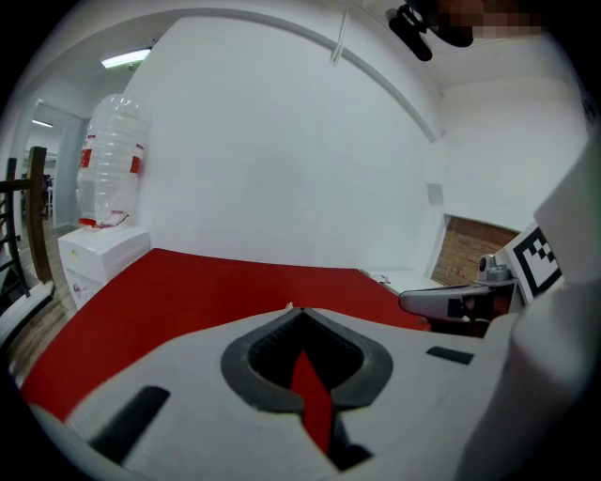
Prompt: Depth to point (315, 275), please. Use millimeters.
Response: 692 mm

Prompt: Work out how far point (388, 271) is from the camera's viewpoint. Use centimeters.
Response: 103.4 cm

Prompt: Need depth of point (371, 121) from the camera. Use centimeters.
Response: 68.9 cm

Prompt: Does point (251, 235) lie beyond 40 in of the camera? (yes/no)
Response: No

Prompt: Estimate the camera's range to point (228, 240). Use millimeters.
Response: 596 mm

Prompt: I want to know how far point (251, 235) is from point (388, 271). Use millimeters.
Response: 1060 mm

